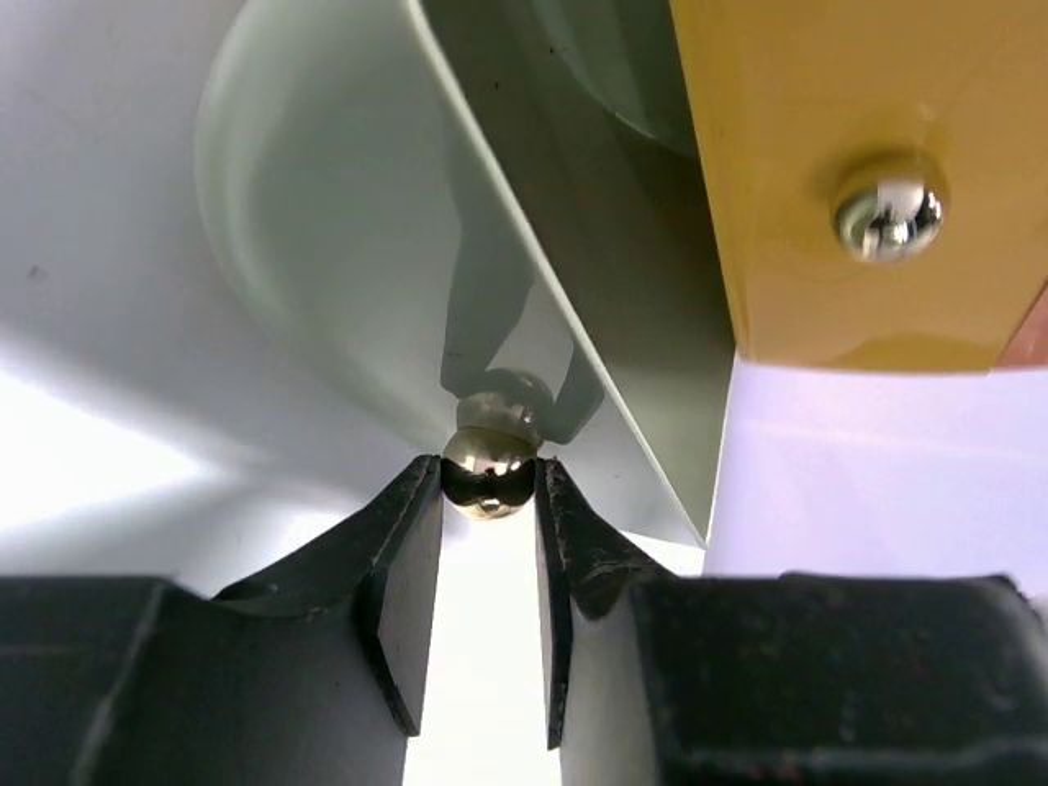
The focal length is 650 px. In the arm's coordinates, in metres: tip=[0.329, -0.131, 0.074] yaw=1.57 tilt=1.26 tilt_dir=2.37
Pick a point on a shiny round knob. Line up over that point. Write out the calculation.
Shiny round knob: at (889, 220)
Going straight down, the gripper lands at: (488, 471)
Error right in the picture ≈ 0.031 m
Error up in the picture ≈ 0.056 m
Picture right, in the arm's axes = (cos(yaw), sin(yaw)) = (cos(1.57), sin(1.57)) = (0.001, 1.000)
Picture up, in the arm's axes = (-sin(yaw), cos(yaw)) = (-1.000, 0.001)
Move = error right * picture right + error up * picture up = 0.031 * (0.001, 1.000) + 0.056 * (-1.000, 0.001) = (-0.056, 0.031) m
Target = tip + move = (0.329, -0.131) + (-0.056, 0.031) = (0.273, -0.100) m
Distance to move = sqrt((-0.056)^2 + 0.031^2) = 0.064 m
Lined up already (within 0.02 m)? 0.064 >= 0.02, so no
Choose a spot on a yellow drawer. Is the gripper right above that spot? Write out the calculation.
Yellow drawer: at (806, 89)
Going straight down, the gripper lands at: (488, 471)
Error right in the picture ≈ 0.013 m
Error up in the picture ≈ 0.080 m
Picture right, in the arm's axes = (cos(yaw), sin(yaw)) = (cos(1.57), sin(1.57)) = (0.001, 1.000)
Picture up, in the arm's axes = (-sin(yaw), cos(yaw)) = (-1.000, 0.001)
Move = error right * picture right + error up * picture up = 0.013 * (0.001, 1.000) + 0.080 * (-1.000, 0.001) = (-0.080, 0.013) m
Target = tip + move = (0.329, -0.131) + (-0.080, 0.013) = (0.249, -0.118) m
Distance to move = sqrt((-0.080)^2 + 0.013^2) = 0.081 m
Lined up (within 0.02 m)? 0.081 >= 0.02, so no
